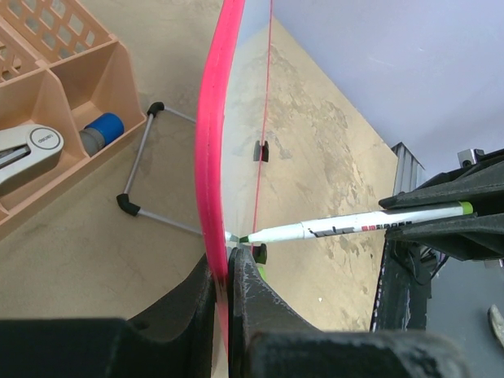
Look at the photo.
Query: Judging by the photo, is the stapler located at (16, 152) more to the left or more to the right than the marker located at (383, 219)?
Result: Left.
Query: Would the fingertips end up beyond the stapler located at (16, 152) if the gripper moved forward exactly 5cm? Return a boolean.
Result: False
